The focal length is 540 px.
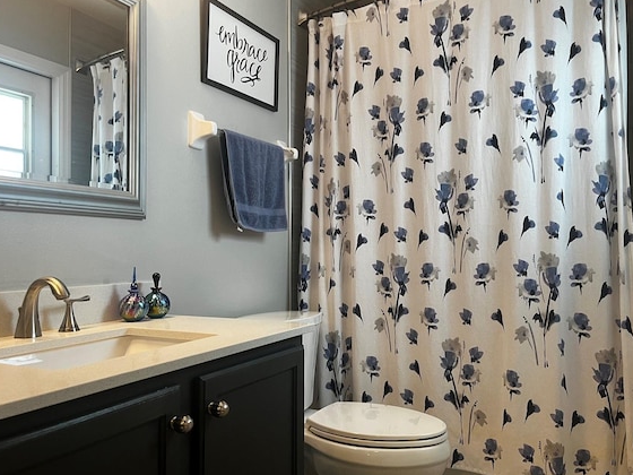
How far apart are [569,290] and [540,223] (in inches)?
10.1

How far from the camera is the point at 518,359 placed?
1931 millimetres

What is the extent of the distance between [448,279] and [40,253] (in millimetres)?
1415

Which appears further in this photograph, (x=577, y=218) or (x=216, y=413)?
(x=577, y=218)

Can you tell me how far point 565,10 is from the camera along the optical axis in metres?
1.91

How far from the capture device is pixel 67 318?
1.33m

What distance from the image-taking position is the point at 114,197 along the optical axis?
1.52 m

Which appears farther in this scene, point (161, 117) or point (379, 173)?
point (379, 173)

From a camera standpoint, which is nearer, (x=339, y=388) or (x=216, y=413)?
(x=216, y=413)

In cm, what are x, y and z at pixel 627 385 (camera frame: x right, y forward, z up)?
(103, 174, -49)

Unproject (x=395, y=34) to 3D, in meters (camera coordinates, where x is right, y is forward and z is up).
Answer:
(0.33, 2.25, 0.85)

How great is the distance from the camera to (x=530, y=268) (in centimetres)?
193

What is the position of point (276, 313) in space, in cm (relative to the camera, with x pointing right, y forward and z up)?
(-16, 213, -30)

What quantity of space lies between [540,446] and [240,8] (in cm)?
199

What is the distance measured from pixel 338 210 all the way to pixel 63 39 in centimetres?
125

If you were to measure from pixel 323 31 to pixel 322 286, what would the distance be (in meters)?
1.16

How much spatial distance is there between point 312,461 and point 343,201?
107 centimetres

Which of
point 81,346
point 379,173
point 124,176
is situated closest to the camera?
point 81,346

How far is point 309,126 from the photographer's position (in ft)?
7.91

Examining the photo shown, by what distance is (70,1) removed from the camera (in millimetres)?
1453

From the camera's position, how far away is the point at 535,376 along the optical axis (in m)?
1.90

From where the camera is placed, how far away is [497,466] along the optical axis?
1.96 meters

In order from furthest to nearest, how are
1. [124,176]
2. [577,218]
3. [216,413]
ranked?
[577,218]
[124,176]
[216,413]
